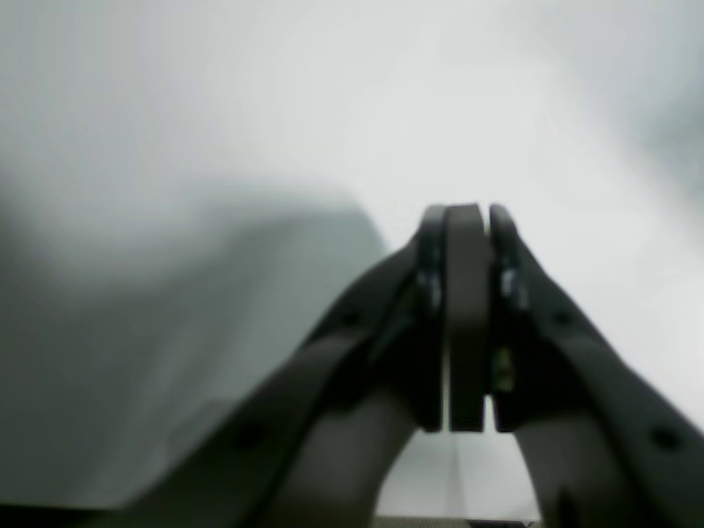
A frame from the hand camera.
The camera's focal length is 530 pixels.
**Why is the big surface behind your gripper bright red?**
It isn't red; it's whitish-grey.

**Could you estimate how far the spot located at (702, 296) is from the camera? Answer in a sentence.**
It's roughly 0.136 m from the lens.

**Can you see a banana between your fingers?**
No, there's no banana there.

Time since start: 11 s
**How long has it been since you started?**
11 seconds.

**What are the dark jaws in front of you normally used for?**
They are used for gripping and holding objects.

